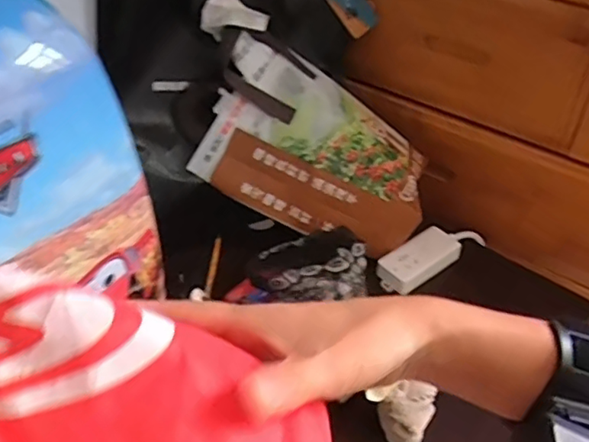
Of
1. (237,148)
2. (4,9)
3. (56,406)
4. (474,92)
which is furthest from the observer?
(474,92)

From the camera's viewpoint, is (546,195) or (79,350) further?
(546,195)

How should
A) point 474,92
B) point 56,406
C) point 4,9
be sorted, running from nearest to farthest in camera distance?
point 56,406, point 4,9, point 474,92

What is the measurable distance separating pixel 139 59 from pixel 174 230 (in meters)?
0.26

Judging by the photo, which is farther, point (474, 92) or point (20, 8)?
point (474, 92)

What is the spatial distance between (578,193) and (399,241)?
275 mm

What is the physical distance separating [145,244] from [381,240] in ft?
1.19

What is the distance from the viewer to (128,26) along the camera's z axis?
28.33 inches

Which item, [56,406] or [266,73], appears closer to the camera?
[56,406]

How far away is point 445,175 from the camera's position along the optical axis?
0.99 meters

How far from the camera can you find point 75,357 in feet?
0.68

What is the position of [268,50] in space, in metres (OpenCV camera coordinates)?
(-0.037, -0.237, 0.816)

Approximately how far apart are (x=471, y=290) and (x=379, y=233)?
0.573 ft

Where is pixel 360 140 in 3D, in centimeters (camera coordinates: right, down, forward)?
(9.1, -11.2, 81.0)

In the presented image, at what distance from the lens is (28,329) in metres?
0.20

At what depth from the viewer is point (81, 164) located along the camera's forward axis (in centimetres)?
48.8

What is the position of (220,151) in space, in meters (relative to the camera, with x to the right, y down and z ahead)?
(-0.102, -0.096, 0.810)

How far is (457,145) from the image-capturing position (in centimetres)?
94.6

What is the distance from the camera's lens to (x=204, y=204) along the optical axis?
89.3cm

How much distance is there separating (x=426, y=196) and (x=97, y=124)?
675mm

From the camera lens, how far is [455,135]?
0.94m

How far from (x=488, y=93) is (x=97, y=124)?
60.1cm

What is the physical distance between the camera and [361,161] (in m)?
0.81
